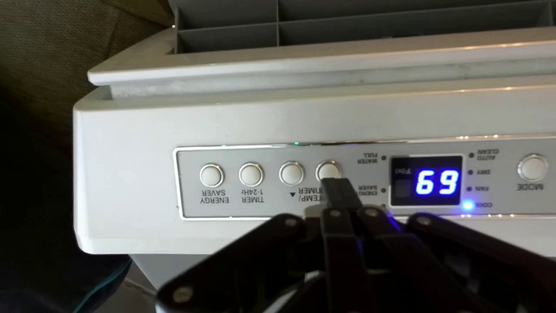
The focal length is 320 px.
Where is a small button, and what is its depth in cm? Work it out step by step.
Location: (292, 174)
Opposite edges: (279, 173), (303, 173)
Size in the image = 303 - 279 = 24 px
Actual size ≈ 1.5 cm
Distance from the camera = focal length × actual size / size in the image = 320 × 1.5 / 24 = 20.0 cm
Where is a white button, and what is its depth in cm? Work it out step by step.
Location: (211, 175)
Opposite edges: (199, 175), (223, 175)
Size in the image = 223 - 199 = 24 px
Actual size ≈ 1.6 cm
Distance from the camera = focal length × actual size / size in the image = 320 × 1.6 / 24 = 21.3 cm
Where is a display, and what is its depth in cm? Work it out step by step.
Location: (425, 176)
Opposite edges: (390, 181), (461, 180)
Size in the image = √((461 - 390)² + (181 - 180)²) = 71 px
Actual size ≈ 4.0 cm
Distance from the camera = focal length × actual size / size in the image = 320 × 4.0 / 71 = 18.0 cm
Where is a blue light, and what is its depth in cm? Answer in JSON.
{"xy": [468, 204], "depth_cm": 19.0}
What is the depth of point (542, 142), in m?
0.179
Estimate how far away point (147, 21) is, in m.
0.352
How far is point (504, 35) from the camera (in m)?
0.195
